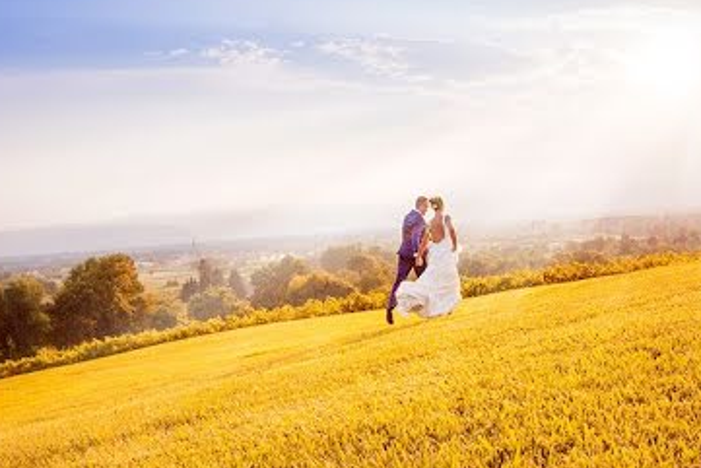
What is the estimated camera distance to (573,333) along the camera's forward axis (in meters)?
6.74

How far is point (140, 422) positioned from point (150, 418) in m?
0.15

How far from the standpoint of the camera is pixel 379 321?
747 inches

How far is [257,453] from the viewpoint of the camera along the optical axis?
166 inches

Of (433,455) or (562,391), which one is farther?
(562,391)

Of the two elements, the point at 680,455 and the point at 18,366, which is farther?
the point at 18,366

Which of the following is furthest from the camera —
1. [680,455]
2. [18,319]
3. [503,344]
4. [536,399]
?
[18,319]

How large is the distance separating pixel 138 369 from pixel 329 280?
44565 mm

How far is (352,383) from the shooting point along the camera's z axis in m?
6.65

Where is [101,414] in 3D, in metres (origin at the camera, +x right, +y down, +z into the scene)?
(-3.49, 2.67, 9.24)

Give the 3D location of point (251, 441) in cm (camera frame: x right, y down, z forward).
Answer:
(-69, 160, 468)

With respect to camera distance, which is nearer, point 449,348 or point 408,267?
point 449,348

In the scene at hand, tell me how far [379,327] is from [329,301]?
49.0 ft

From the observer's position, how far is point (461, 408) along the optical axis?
14.1 ft

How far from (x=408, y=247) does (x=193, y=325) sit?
19.2 m

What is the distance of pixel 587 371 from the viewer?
463cm

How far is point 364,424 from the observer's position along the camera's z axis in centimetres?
435

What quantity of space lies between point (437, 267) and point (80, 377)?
12.6m

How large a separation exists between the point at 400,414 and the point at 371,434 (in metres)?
0.37

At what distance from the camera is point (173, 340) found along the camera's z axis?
2905cm

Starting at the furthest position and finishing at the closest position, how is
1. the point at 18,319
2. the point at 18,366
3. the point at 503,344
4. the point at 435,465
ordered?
the point at 18,319
the point at 18,366
the point at 503,344
the point at 435,465

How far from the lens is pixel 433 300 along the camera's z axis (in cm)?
1570

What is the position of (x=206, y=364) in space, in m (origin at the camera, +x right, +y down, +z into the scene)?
(-3.46, 3.40, 15.92)
